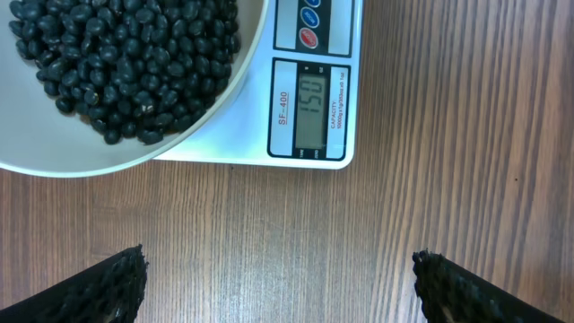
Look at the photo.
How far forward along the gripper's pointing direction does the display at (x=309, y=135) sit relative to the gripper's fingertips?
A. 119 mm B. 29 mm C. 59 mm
A
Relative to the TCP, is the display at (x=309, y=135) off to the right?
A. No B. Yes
B
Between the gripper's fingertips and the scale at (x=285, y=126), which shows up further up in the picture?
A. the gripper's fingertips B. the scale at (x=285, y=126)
B
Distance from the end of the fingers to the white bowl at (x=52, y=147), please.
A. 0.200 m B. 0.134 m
B
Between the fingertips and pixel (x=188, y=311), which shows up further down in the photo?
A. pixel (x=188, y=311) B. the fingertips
A
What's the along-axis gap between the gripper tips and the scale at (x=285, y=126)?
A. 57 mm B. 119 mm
B
